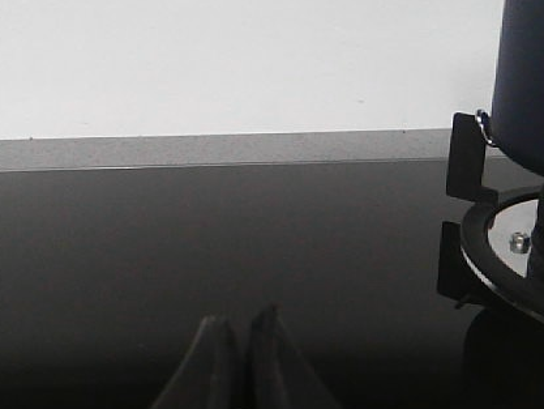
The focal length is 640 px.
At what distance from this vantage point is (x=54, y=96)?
535mm

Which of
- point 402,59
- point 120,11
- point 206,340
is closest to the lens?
point 206,340

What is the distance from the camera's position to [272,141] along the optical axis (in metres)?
0.537

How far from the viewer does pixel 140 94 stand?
1.772 feet

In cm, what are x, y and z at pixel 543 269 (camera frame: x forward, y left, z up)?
(30.8, -12.5, -3.0)

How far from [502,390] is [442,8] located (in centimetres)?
36.6

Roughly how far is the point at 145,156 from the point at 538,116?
1.025ft

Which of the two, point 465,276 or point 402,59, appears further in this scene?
point 402,59

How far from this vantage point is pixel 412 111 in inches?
22.15

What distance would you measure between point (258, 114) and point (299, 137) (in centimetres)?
4.2

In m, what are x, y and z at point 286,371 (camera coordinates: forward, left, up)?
(0.087, -0.002, -0.022)

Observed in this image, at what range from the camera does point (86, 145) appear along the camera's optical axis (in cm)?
53.1

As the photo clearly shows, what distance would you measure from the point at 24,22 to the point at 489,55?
385 millimetres

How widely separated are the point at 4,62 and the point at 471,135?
375mm

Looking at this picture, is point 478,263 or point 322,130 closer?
point 478,263

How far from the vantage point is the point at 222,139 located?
546mm

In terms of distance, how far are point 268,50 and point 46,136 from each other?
0.205 metres

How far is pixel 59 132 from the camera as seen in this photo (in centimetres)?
54.9

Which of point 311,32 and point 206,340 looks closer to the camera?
point 206,340

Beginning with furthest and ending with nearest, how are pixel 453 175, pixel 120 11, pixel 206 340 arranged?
pixel 120 11 → pixel 453 175 → pixel 206 340

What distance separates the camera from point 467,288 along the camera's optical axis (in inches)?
12.53

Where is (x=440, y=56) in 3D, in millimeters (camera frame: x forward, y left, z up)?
(545, -141, 124)

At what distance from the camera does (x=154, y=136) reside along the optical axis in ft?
1.813
